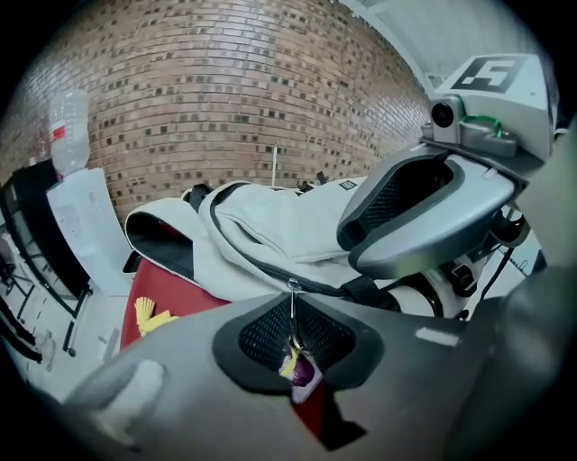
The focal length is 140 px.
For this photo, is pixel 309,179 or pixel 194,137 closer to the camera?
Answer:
pixel 194,137
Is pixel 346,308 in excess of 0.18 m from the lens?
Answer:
no
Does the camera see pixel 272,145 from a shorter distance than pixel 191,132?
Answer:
no
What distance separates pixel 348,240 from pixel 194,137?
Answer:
0.995 m
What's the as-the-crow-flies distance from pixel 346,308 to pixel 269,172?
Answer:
1.025 m
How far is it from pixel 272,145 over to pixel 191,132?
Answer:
0.534 m
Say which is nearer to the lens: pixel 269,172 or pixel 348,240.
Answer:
pixel 348,240
